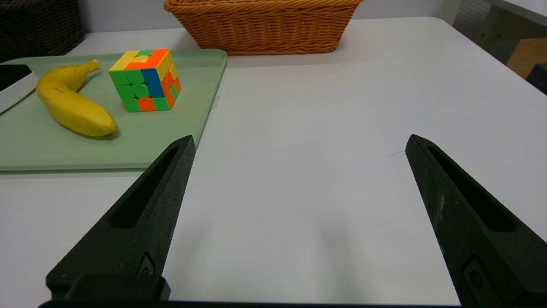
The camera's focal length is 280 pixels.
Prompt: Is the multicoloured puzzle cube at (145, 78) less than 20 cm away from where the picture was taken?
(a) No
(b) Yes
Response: (a) No

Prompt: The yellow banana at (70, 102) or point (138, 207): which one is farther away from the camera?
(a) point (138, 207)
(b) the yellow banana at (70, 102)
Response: (b) the yellow banana at (70, 102)

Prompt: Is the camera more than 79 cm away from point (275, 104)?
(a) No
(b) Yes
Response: (a) No

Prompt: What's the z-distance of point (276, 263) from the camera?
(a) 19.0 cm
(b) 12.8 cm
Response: (a) 19.0 cm

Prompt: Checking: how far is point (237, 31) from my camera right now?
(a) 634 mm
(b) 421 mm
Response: (b) 421 mm

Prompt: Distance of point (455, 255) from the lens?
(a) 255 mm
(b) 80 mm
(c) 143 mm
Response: (b) 80 mm

